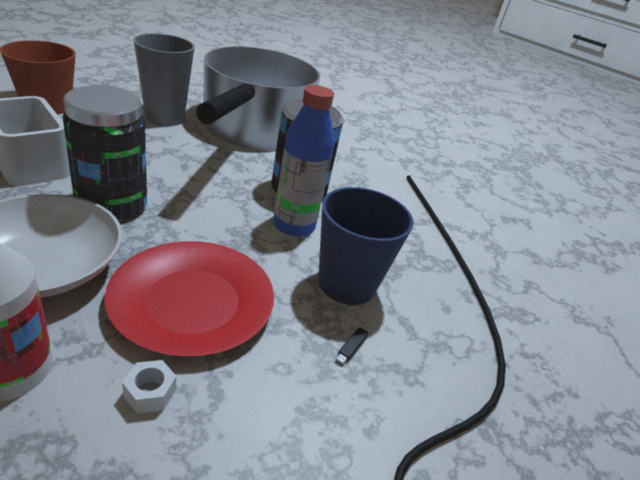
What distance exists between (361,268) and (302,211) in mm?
122

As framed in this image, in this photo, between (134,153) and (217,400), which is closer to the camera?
(217,400)

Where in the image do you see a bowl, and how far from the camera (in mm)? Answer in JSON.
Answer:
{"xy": [60, 238], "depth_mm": 471}

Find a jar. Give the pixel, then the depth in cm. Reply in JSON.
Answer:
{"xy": [106, 148], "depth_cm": 45.5}

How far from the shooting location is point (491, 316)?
1.619 ft

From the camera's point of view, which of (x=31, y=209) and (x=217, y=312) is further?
(x=31, y=209)

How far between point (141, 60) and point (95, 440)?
1.647ft

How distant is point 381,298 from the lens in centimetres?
49.4

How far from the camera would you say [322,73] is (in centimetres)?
103.7

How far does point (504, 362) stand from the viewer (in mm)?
446

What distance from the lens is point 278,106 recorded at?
2.186ft

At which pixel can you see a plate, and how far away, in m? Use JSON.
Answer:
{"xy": [189, 298], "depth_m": 0.439}

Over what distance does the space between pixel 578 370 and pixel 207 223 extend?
0.406 metres

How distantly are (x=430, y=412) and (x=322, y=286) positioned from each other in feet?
0.514

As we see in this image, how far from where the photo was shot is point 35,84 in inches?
24.90

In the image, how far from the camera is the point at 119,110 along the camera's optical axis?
17.66 inches

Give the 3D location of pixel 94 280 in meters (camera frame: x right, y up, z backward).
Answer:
(-0.206, -0.037, -0.441)

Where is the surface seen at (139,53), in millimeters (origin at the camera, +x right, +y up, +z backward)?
(-239, 248, -643)

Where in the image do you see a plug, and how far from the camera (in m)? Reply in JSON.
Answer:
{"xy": [352, 346], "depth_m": 0.427}

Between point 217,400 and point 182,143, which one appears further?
point 182,143

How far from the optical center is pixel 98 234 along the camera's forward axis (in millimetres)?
470
